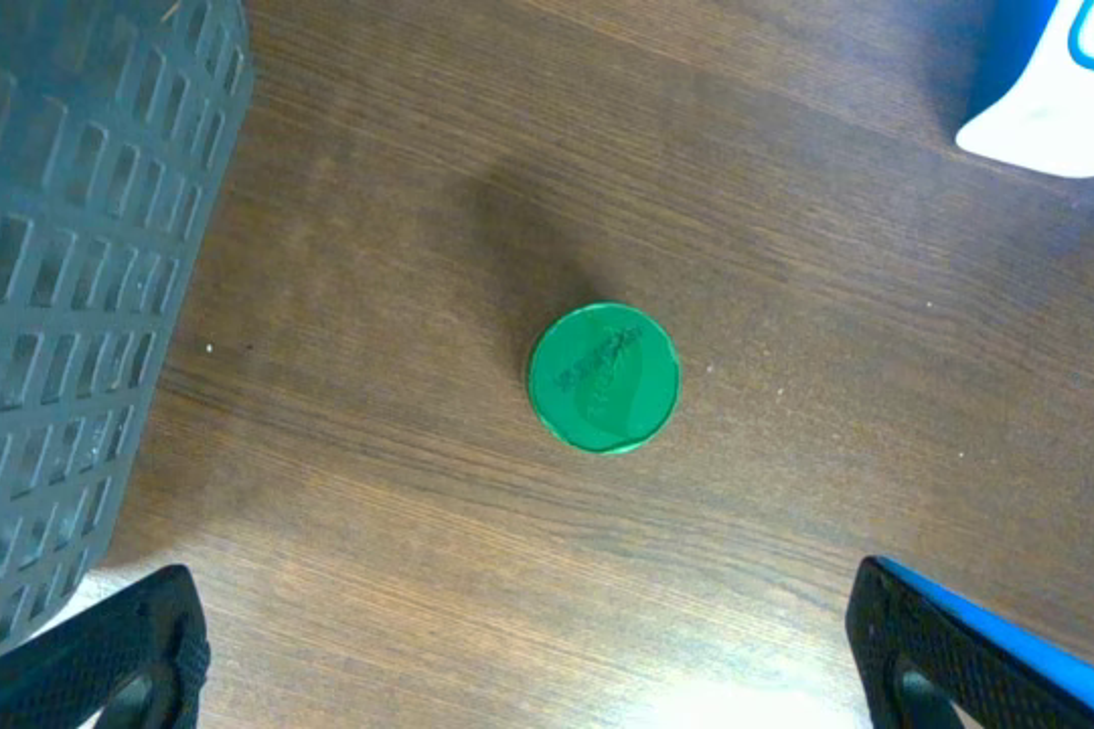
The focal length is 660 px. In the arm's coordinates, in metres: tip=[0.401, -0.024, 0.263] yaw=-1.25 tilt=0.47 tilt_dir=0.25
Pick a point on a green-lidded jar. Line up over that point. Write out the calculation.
Green-lidded jar: at (602, 363)
Going straight down, the gripper lands at: (510, 433)
Offset right in the picture ≈ 0.039 m
Offset up in the picture ≈ 0.038 m
Picture right, in the arm's axes = (cos(yaw), sin(yaw)) = (cos(-1.25), sin(-1.25)) = (0.315, -0.949)
Picture up, in the arm's axes = (-sin(yaw), cos(yaw)) = (0.949, 0.315)
Move = offset right × picture right + offset up × picture up = 0.039 × (0.315, -0.949) + 0.038 × (0.949, 0.315) = (0.048, -0.025) m
New position = tip + move = (0.401, -0.024) + (0.048, -0.025) = (0.449, -0.049) m
Length of the move = √(0.048² + (-0.025)²) = 0.054 m
Lined up already (within 0.02 m)? 0.054 ≥ 0.02, so no
